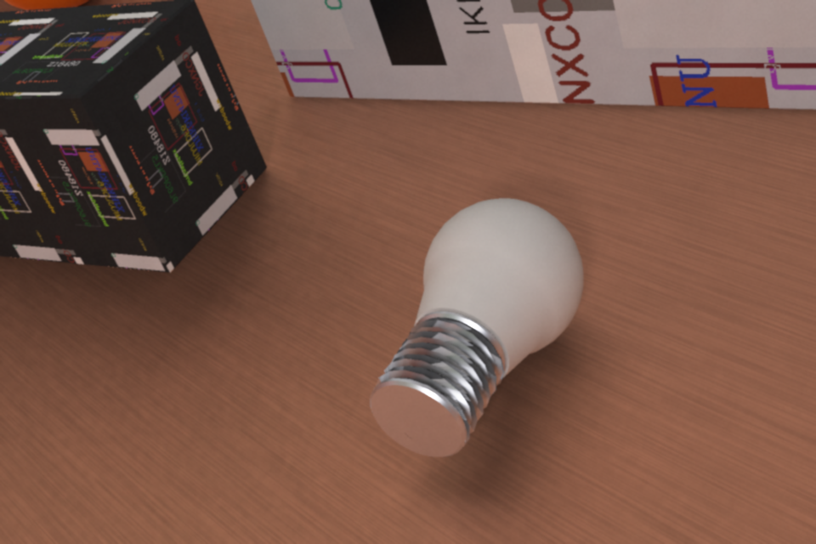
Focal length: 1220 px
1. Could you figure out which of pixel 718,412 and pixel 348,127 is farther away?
pixel 348,127
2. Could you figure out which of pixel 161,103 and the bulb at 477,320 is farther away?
pixel 161,103
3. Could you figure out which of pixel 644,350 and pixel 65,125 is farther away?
pixel 65,125
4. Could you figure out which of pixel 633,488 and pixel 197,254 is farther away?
pixel 197,254
